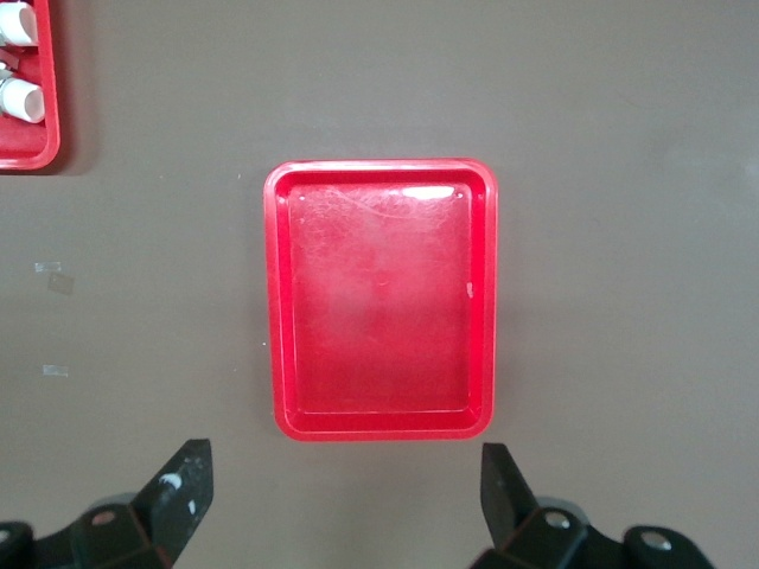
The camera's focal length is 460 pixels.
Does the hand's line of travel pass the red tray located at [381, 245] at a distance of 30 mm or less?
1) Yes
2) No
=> 2
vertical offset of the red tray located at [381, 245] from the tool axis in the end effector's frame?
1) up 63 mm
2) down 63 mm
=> 1
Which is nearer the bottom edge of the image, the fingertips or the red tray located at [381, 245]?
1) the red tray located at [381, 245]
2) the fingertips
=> 2
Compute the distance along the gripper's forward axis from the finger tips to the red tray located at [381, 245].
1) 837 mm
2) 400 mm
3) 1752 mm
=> 2
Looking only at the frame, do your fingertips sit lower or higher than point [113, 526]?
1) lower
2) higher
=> 2
